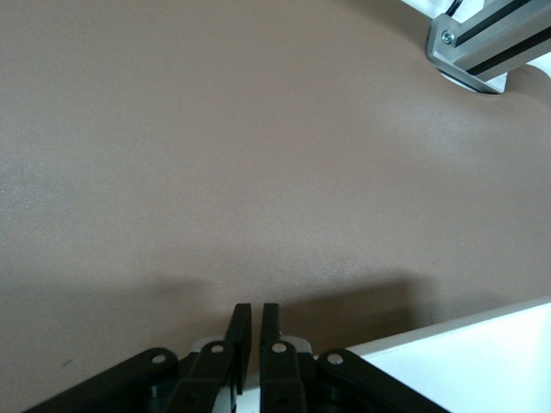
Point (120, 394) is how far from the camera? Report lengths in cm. 9.4 cm
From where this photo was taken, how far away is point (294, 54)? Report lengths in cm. 23.5 cm
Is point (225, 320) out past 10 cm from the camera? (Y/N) Y
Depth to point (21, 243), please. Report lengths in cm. 17.7 cm
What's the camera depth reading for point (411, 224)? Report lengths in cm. 25.7 cm
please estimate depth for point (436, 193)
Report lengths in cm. 26.7 cm
